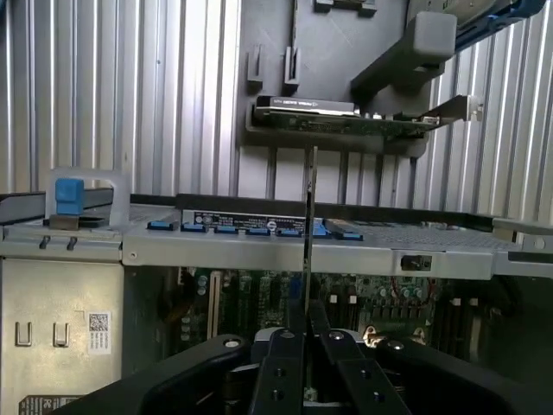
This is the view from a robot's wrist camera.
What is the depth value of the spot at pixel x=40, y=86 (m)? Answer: 0.330 meters
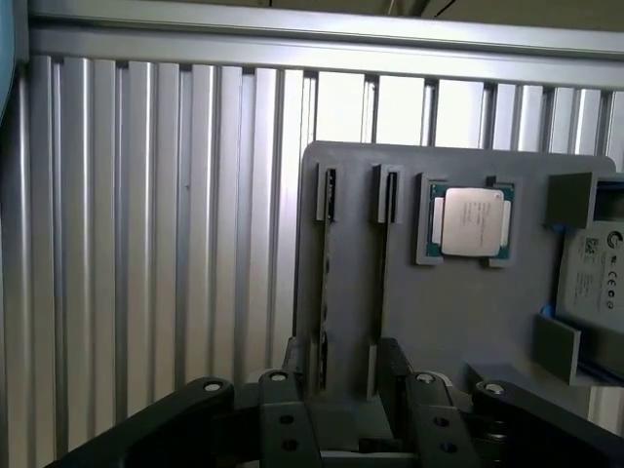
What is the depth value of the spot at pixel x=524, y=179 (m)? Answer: 0.251 meters
